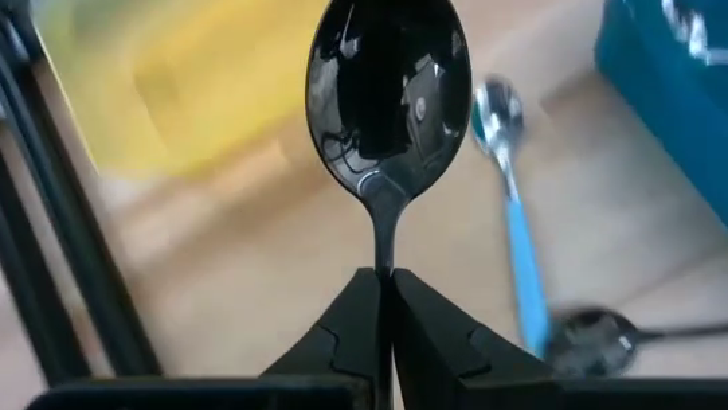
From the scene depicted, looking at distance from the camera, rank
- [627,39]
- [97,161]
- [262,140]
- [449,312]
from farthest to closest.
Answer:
[262,140], [97,161], [627,39], [449,312]

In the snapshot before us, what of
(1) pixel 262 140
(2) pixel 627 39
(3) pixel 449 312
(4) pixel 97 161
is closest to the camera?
(3) pixel 449 312

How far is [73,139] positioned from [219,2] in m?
0.151

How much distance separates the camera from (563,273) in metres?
0.249

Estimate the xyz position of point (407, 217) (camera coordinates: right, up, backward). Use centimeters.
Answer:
(2.6, -0.7, -26.8)

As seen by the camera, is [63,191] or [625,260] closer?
[625,260]

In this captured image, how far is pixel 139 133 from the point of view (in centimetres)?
28.5

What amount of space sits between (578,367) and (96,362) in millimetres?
301

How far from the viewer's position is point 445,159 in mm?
100

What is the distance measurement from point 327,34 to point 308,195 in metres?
0.189

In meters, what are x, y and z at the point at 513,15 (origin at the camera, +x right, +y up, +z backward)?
(0.089, 0.113, -0.265)

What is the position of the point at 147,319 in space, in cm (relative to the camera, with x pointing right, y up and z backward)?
(-15.3, -8.0, -29.7)

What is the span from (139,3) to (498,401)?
333mm

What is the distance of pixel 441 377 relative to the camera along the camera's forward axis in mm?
66

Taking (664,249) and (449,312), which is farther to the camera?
(664,249)

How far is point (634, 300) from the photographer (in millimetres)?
241

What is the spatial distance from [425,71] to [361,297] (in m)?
0.050

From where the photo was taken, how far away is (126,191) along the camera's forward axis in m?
0.306

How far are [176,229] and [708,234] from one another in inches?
12.57

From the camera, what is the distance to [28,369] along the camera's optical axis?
0.297 metres

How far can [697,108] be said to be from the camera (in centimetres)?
18.8

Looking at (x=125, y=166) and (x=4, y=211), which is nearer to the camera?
(x=125, y=166)

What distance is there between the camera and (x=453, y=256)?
261 millimetres
